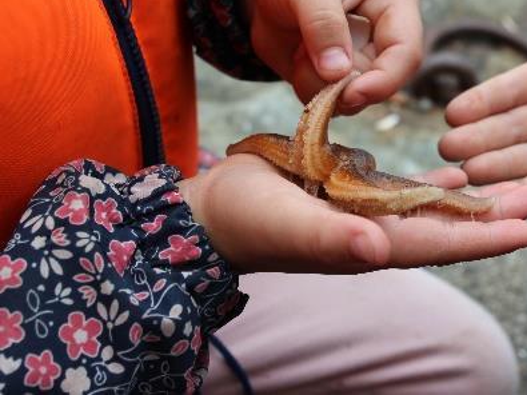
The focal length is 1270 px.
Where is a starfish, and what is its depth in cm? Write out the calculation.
Location: (348, 167)
Endpoints: (252, 135), (482, 212)
Apparent span = sqrt((482 - 252)**2 + (212 - 135)**2) = 243 px
Physical span ~ 8.7 cm
Depth = focal length * physical span / apparent span = 1270 * 8.7 / 243 = 45.5 cm
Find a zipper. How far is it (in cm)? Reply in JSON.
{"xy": [119, 15], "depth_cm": 45.7}
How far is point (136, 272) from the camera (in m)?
0.406
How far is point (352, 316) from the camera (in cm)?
52.8
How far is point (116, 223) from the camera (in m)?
0.414
